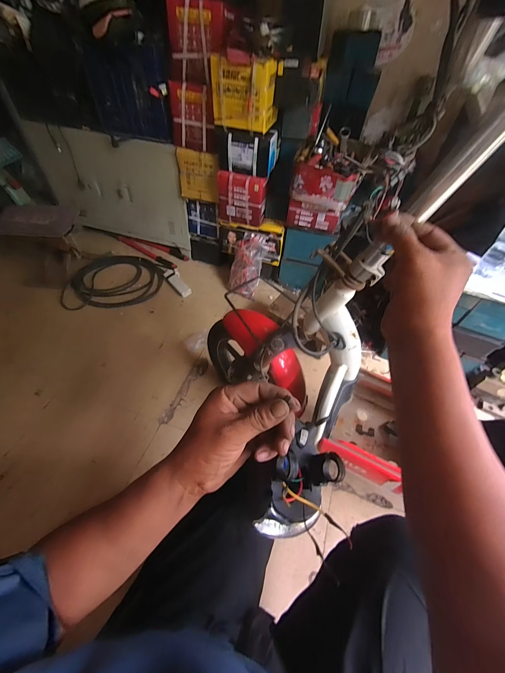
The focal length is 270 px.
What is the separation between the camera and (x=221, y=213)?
1.26 metres

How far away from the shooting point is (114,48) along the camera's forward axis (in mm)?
984

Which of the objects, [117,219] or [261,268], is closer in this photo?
[261,268]

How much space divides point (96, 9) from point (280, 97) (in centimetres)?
69.6

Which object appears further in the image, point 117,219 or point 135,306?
point 117,219

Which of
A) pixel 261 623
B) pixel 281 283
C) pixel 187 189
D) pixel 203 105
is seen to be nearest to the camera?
pixel 261 623

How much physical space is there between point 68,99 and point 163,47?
1.730 ft

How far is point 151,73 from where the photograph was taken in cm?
102.4

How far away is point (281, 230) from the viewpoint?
1226 millimetres

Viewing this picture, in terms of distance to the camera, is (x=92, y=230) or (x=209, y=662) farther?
(x=92, y=230)

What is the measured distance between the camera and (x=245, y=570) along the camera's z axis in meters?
0.41

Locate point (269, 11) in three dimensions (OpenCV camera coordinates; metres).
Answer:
(0.071, -1.318, 1.105)

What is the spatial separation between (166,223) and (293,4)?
0.96m

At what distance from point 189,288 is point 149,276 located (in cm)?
24.3

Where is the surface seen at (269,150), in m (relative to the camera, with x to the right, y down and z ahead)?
(0.066, -0.702, 1.028)

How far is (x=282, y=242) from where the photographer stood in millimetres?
1271

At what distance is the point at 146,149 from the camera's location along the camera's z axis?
49.08 inches

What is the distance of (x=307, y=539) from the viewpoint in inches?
30.45

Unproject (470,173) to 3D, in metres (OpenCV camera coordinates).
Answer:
(0.241, -0.181, 0.302)

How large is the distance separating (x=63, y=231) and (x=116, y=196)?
335 mm

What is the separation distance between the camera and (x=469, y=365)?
1.04m

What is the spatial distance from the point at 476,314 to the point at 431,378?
87.7 cm

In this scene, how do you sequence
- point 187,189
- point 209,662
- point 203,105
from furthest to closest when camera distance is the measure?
point 187,189 → point 203,105 → point 209,662
